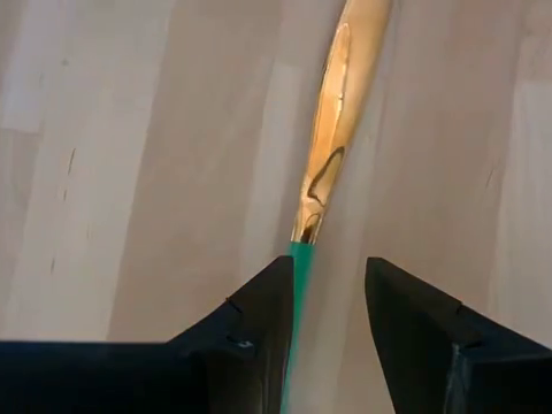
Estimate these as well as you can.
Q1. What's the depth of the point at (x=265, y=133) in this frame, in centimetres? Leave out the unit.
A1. 14.4

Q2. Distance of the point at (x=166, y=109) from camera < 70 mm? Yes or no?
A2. No.

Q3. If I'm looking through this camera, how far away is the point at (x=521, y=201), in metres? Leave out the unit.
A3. 0.131

